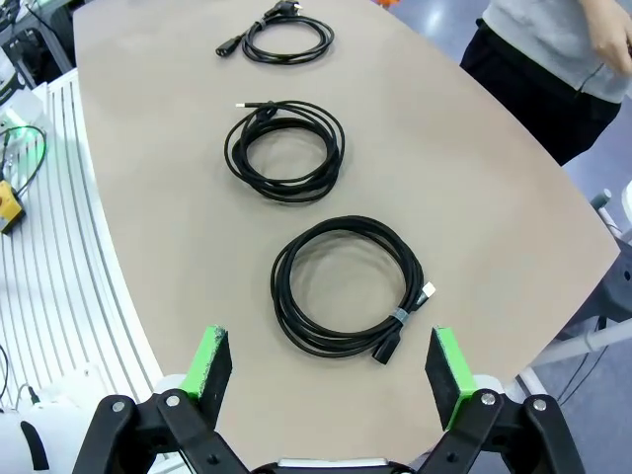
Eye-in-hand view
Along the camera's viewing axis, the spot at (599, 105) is 49.5 centimetres out.
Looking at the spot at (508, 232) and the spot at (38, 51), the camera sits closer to the spot at (508, 232).
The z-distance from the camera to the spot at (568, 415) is 107.5 centimetres.
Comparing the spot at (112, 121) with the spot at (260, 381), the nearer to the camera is the spot at (260, 381).
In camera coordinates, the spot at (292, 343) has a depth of 33.4 centimetres.
